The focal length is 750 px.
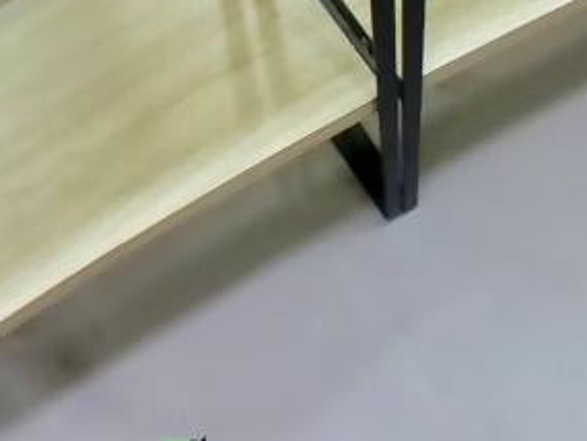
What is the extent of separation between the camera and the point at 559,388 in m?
0.447

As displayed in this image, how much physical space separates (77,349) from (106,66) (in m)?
0.211

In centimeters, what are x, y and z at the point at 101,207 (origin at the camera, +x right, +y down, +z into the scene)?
(-9.3, -0.7, 35.4)

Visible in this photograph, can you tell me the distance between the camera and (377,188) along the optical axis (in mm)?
510

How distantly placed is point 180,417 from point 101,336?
80 millimetres

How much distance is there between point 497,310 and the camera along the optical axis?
47.1 cm

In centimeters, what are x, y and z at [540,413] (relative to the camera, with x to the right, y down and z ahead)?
(15.4, 12.2, 44.4)

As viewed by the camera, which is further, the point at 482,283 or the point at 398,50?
the point at 482,283

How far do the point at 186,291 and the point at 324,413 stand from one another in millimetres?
125

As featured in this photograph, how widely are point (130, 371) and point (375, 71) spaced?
275mm

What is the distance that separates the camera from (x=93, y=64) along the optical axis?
38.7cm

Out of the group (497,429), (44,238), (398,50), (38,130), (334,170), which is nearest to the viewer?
(398,50)

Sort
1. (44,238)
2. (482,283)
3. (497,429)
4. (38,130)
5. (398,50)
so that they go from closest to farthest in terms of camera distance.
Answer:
(398,50) → (44,238) → (38,130) → (497,429) → (482,283)

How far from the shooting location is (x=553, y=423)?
17.31 inches

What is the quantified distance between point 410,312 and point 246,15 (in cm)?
21.7

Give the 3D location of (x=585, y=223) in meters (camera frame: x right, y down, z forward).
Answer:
(0.198, 0.001, 0.482)

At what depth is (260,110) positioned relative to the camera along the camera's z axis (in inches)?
14.21

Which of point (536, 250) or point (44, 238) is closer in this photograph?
point (44, 238)

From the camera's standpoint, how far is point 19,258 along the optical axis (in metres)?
0.351

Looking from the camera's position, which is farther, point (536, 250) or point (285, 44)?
point (536, 250)

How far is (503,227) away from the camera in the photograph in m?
0.490

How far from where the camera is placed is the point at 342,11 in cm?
37.8

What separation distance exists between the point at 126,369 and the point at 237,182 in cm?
20.3
